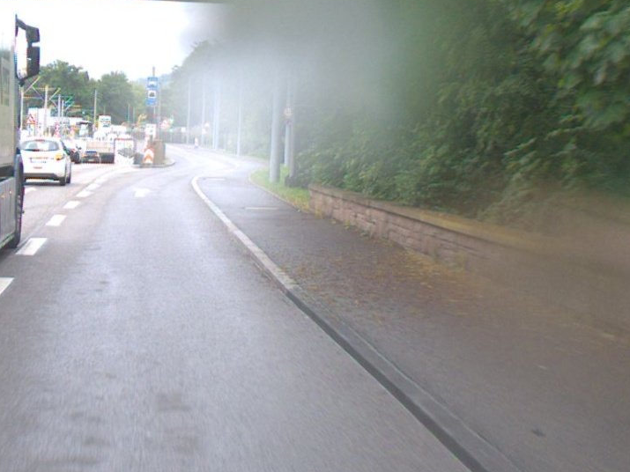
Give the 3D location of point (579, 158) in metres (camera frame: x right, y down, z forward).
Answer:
(3.46, -0.98, 19.16)

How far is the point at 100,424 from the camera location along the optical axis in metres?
7.73

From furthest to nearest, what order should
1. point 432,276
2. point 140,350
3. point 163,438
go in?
point 432,276
point 140,350
point 163,438

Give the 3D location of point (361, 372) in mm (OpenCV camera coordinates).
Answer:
(306, 867, 9665)

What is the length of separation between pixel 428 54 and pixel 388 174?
296 centimetres

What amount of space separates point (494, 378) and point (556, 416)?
1.20 meters

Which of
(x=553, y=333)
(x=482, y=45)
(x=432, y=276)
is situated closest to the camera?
(x=553, y=333)

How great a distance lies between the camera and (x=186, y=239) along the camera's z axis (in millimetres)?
21395

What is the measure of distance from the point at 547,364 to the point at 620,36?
311 cm

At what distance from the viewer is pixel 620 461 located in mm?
6891

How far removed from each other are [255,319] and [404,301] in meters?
1.52

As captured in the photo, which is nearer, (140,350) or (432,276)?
(140,350)

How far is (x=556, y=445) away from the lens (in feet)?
23.6

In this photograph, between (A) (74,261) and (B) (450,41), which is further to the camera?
(B) (450,41)

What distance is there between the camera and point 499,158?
19982 millimetres

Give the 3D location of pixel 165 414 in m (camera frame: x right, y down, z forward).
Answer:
(-0.84, 0.96, 8.03)

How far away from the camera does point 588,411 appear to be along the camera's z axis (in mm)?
8179

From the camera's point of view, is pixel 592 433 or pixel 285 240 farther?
pixel 285 240

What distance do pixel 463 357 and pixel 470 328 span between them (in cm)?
160

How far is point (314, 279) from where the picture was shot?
15.4 metres

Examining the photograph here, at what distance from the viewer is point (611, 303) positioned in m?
11.4

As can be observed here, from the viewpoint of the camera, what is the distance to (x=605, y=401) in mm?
8359

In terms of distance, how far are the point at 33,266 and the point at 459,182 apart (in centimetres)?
595
